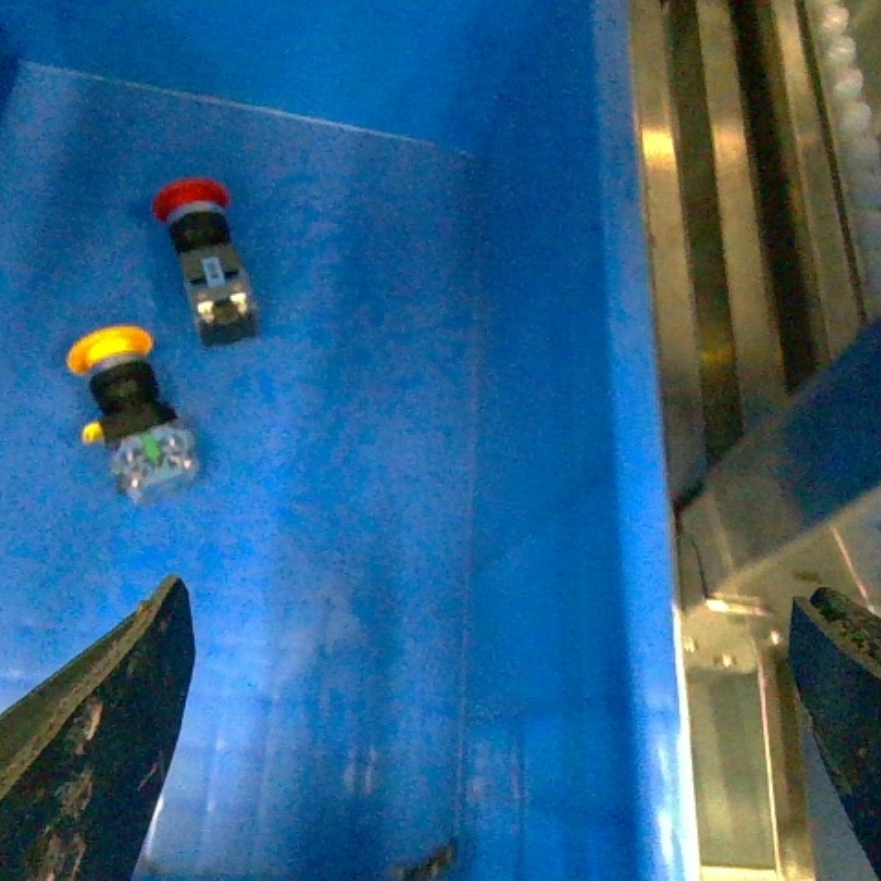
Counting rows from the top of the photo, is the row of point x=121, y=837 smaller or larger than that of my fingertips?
larger
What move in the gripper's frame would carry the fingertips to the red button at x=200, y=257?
0.119 metres to the left; 0.027 metres down; 0.277 metres forward
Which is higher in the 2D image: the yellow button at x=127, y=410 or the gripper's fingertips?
the yellow button at x=127, y=410
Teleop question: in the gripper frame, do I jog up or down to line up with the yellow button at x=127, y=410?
down
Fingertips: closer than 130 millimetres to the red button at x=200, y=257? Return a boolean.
false
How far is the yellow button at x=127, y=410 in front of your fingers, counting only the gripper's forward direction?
0.215 metres
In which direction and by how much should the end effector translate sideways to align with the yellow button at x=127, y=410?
0.143 metres to the left
